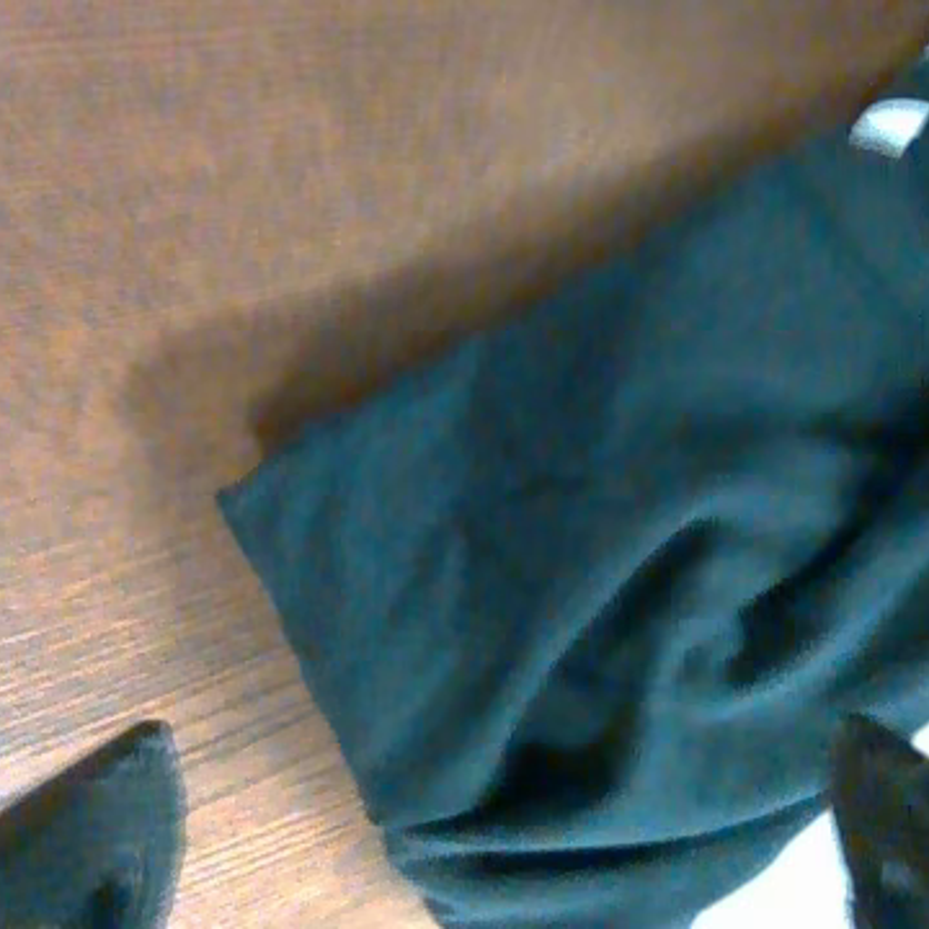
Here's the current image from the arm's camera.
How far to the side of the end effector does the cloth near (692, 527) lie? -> 3.9 centimetres right
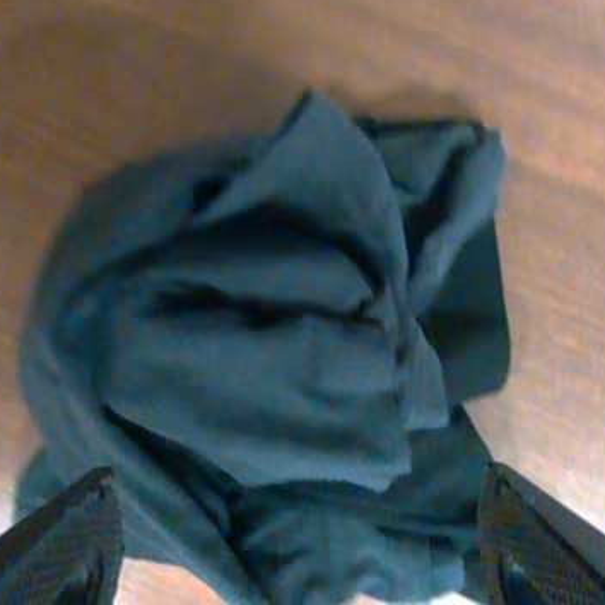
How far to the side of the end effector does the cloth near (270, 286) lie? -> 1.5 centimetres left
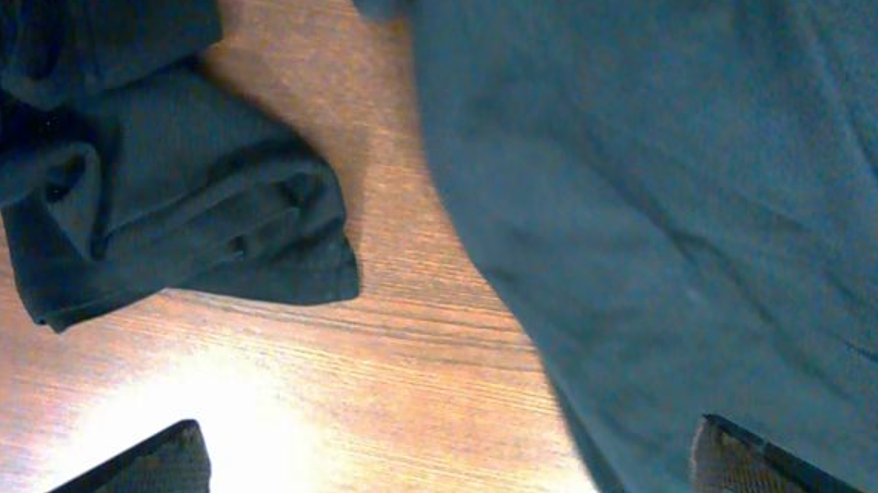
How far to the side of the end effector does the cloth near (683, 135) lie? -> 11.3 centimetres right
